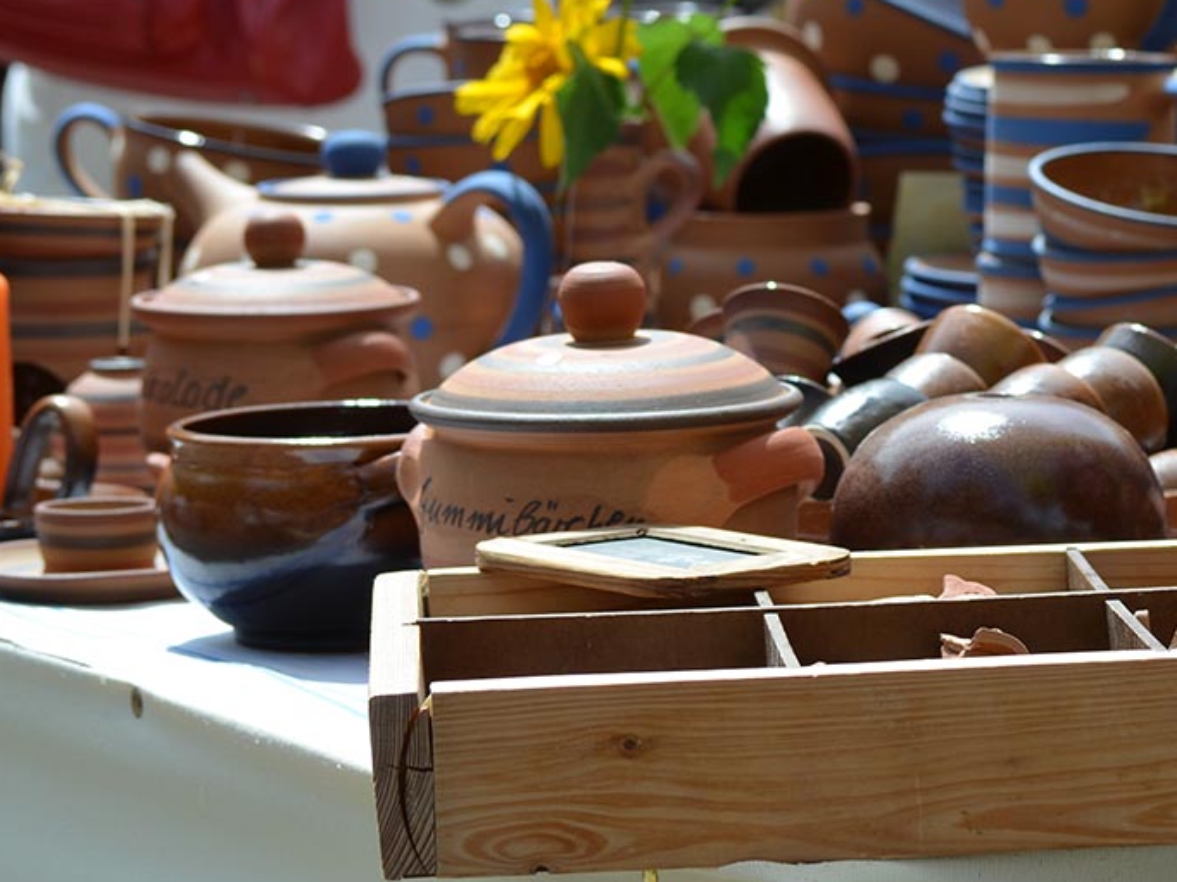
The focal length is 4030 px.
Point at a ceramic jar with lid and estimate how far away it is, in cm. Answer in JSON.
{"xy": [603, 434], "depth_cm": 153.4}
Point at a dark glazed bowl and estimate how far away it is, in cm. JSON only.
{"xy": [998, 480], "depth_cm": 157.1}
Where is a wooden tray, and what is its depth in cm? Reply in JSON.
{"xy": [962, 739], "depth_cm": 134.3}
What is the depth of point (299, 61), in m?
2.60
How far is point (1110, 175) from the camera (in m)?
2.04
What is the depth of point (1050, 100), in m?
2.06
